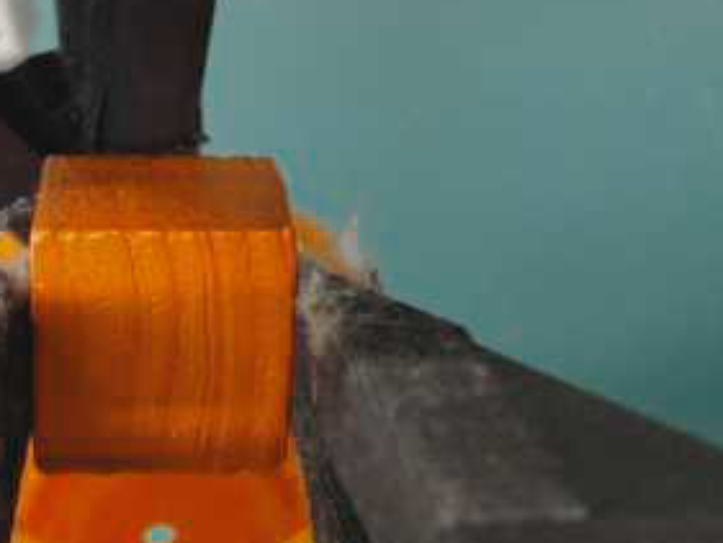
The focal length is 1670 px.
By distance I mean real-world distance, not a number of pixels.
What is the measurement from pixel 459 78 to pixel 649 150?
44 millimetres

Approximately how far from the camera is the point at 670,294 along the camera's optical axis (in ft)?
1.09

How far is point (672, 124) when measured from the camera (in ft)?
1.16

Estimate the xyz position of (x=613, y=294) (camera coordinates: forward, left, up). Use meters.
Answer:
(0.334, -0.049, -0.005)

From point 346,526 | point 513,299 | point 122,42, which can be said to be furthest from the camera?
point 513,299

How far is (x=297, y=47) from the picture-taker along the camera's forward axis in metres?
0.38

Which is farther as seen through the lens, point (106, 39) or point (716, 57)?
point (716, 57)

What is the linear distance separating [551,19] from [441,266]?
2.67 inches

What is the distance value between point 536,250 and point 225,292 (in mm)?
205

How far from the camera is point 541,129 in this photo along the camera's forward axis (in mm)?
358

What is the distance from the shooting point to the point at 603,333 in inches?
12.98

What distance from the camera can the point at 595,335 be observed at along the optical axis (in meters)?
0.33

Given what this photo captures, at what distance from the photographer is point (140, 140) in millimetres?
175

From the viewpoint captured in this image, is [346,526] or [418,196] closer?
[346,526]

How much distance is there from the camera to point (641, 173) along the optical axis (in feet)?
1.15

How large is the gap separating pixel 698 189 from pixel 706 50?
1.43 inches

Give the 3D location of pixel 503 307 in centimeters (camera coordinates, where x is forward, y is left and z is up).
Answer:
(33.5, -2.8, -0.7)
